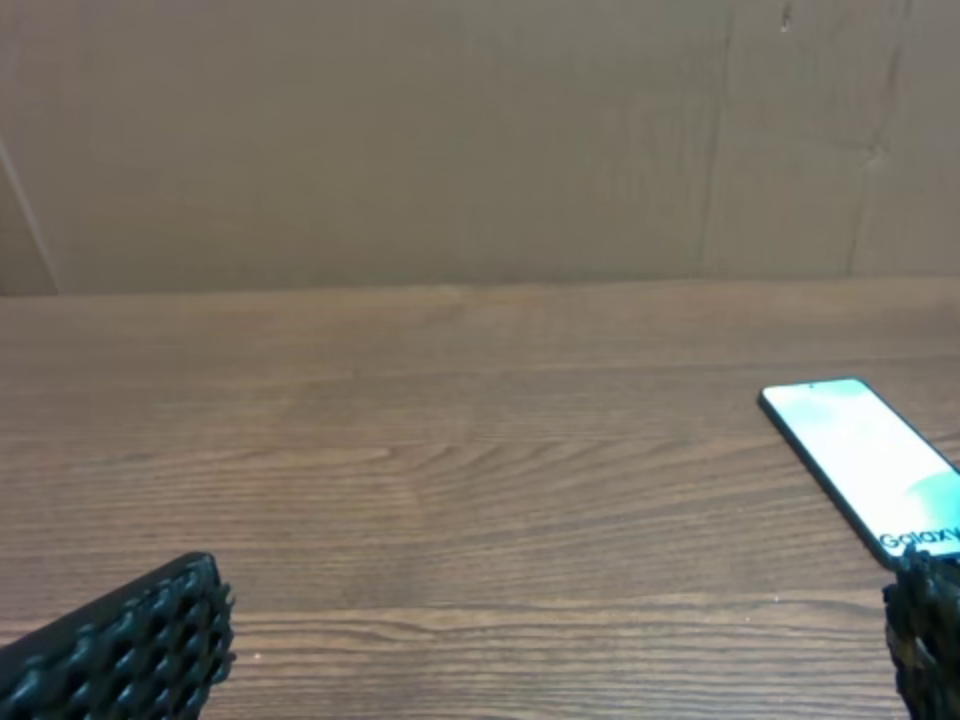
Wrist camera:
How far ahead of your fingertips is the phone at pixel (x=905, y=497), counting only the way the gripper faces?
20.7cm
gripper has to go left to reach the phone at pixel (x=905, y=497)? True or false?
false
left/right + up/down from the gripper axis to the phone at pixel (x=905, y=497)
right: 19.5cm, down: 14.4cm
